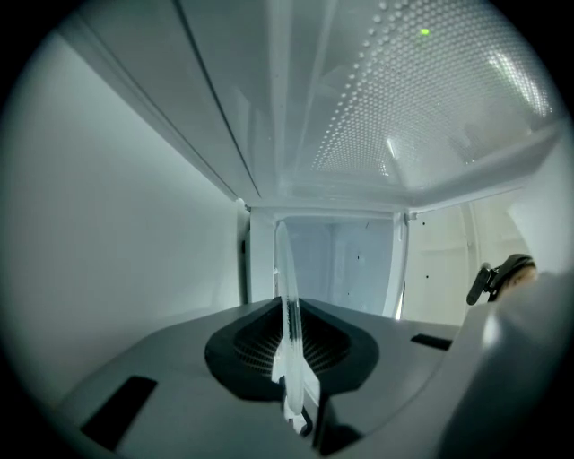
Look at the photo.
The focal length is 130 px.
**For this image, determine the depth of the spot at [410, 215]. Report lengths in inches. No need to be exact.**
6 in

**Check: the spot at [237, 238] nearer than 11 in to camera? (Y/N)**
Y

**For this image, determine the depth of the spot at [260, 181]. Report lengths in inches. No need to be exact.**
4 in

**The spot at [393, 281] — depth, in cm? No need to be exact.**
17 cm

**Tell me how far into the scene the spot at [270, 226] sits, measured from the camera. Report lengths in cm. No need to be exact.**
16 cm

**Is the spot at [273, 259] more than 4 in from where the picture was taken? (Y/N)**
Y

